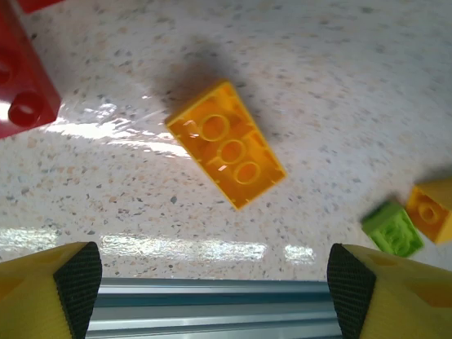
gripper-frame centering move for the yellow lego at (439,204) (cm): 15.4 right, then 6.3 down
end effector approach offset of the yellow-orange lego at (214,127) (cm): 5.7
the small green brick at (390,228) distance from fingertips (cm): 19.5
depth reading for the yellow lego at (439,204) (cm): 21.5
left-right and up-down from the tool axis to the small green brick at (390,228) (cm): 13.1 right, then 9.0 down
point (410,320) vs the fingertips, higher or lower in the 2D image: lower
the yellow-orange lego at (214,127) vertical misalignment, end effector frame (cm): 1.7 up
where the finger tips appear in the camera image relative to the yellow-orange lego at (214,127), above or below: below
